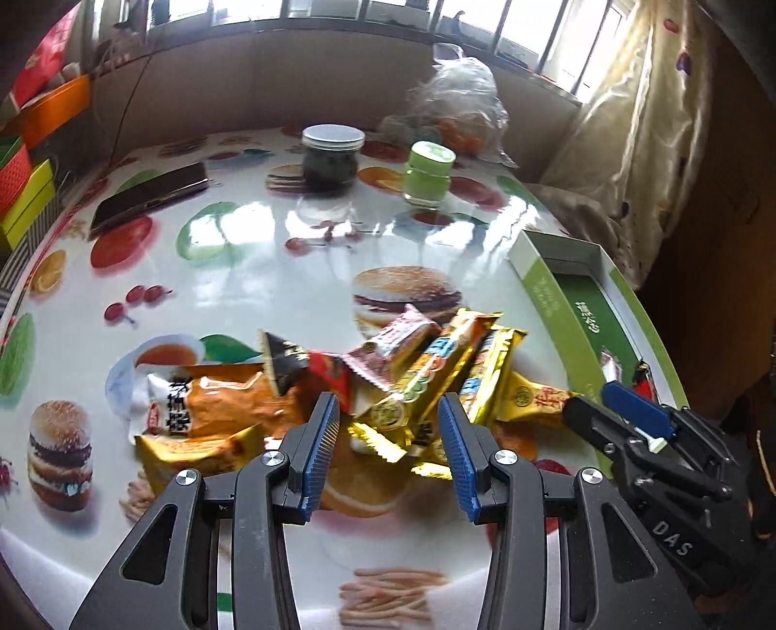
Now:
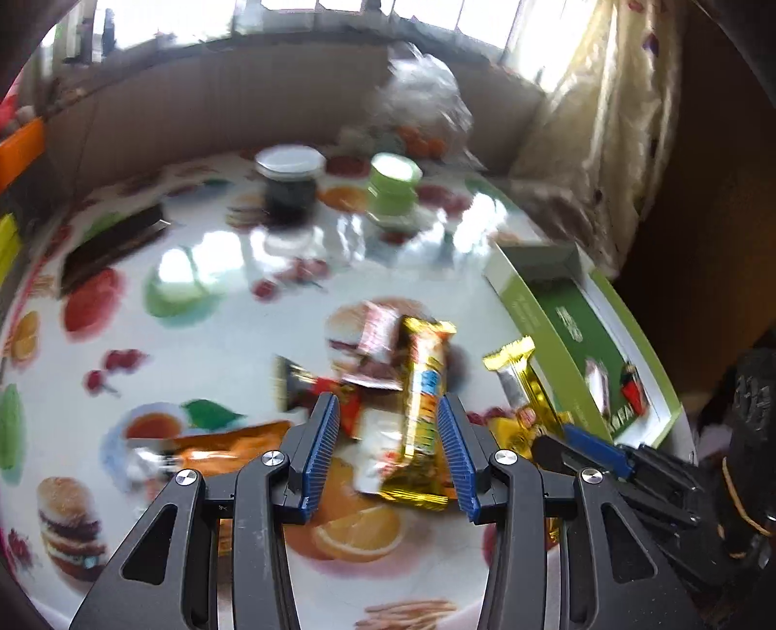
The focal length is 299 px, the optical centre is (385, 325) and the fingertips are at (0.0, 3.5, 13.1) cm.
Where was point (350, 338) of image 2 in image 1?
[375, 295]
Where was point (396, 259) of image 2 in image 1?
[425, 235]
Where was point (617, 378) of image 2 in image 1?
[630, 375]
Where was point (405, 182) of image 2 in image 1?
[441, 163]
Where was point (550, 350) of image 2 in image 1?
[567, 334]
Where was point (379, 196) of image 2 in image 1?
[414, 175]
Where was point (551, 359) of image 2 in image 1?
[567, 343]
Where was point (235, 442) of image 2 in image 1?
[249, 375]
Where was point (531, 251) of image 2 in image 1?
[555, 239]
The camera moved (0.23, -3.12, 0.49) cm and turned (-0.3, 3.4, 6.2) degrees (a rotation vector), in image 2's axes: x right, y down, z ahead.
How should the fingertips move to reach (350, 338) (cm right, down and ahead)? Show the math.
Match in image 1: (375, 295)
Lens distortion: small
Without the rotation = (375, 295) rotated by (0.3, -3.4, -6.2) degrees = (354, 296)
Parallax in y = 296 - 338 = -42 px
Pixels from centre = 296 - 325 = -29 px
Depth = (focal length · move down - pixels from centre · move ahead) / parallax = (299 · (-3.12) - (-29) · 0.49) / (-42) = (-932.88 - (-14.21)) / (-42) = -918.67 / (-42) = 21.9 cm
Right of the camera = (x - centre x) · depth / focal length = (350 - 385) · 21.9 / 299 = -2.6 cm
Down from the camera = (y - centre y) · depth / focal length = (338 - 325) · 21.9 / 299 = 1.0 cm
Offset = (right, down, depth) - fingertips = (-2.6, 1.0, 21.9) - (0.0, 3.5, 13.1) = (-2.6, -2.5, 8.8) cm
Between the fingers? no
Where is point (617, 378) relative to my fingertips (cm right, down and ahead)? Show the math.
Match in image 1: (630, 375)
Lens distortion: too large to triangulate
Depth ≈ 24.1 cm
Right of the camera ≈ 24.3 cm
Down from the camera ≈ 5.5 cm
Offset = (right, down, depth) - fingertips = (24.3, 5.5, 24.1) - (0.0, 3.5, 13.1) = (24.3, 2.0, 11.0) cm
Between the fingers? no
